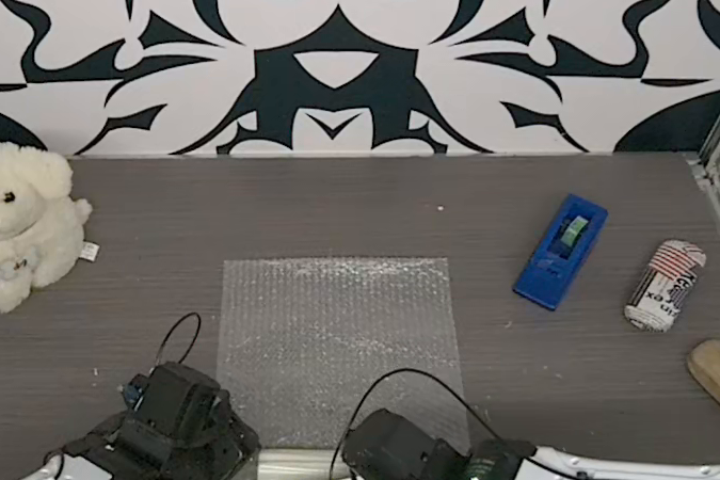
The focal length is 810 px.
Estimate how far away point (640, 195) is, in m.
1.22
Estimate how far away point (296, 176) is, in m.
1.27
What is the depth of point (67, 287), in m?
1.08
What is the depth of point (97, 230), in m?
1.13
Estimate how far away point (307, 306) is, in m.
1.06
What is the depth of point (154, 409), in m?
0.71
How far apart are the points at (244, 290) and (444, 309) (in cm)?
26.4
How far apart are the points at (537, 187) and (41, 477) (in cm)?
87.3
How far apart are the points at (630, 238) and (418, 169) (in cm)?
32.7
